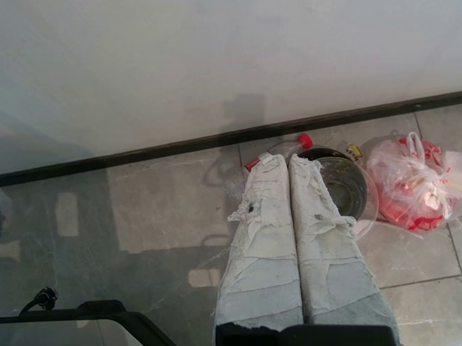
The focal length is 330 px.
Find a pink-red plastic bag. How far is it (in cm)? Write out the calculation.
Pixel: (427, 179)
Opposite edges: (411, 132), (440, 224)
Size in the image = sqrt((440 - 411)^2 + (224 - 132)^2) = 96 px
Actual size ≈ 18.6 cm
Depth = focal length * actual size / size in the image = 330 * 18.6 / 96 = 63.9 cm
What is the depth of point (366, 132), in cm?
75.2
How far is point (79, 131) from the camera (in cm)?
61.1
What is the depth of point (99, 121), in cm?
59.3
